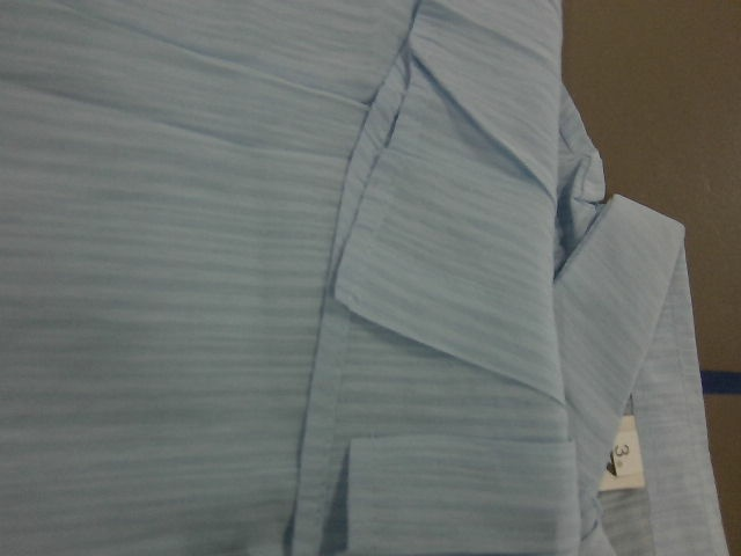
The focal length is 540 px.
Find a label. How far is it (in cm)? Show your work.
Pixel: (623, 474)
Opposite edges: (618, 430), (622, 488)
Apparent span = sqrt((622 - 618)**2 + (488 - 430)**2) = 58 px
Physical span ~ 2.0 cm
Distance = focal length * physical span / apparent span = 540 * 2.0 / 58 = 18.6 cm
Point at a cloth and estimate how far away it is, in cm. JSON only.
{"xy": [330, 307], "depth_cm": 16.3}
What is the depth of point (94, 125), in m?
0.148
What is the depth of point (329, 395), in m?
0.156
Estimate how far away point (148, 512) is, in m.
0.133
